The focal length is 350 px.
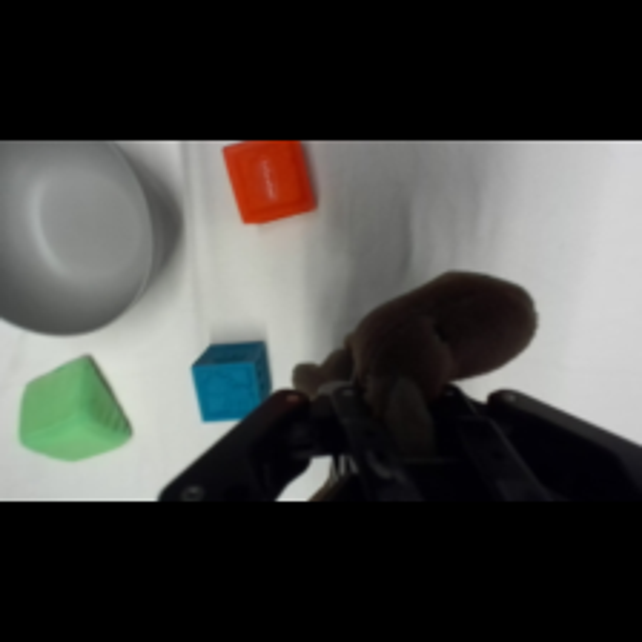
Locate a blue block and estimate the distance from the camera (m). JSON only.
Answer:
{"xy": [230, 379], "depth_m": 0.299}

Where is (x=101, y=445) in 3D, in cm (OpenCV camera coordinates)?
(-22.5, 12.3, 35.4)

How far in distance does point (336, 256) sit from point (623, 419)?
33.0 cm

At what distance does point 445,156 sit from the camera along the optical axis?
0.289m

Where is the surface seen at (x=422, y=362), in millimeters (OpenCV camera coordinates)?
(34, 13, 118)

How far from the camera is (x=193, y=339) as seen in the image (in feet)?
1.123

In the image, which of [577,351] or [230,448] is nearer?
[230,448]

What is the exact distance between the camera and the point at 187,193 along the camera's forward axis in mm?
304

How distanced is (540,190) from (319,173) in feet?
0.616

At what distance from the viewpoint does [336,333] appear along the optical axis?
0.335m

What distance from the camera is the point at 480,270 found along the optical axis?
12.35 inches

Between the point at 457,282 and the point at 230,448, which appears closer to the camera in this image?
the point at 230,448

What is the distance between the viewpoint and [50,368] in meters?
0.357

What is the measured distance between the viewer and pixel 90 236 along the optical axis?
12.49 inches

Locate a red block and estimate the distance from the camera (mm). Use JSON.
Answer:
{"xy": [270, 179], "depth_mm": 251}

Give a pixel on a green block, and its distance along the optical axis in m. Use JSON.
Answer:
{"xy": [73, 411], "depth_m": 0.324}

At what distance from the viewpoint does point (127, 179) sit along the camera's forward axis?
0.302 metres

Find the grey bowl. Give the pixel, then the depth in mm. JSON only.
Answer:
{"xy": [64, 236], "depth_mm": 317}

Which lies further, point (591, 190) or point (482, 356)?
point (591, 190)

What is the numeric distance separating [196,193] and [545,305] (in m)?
0.331

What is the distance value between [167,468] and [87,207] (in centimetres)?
27.9
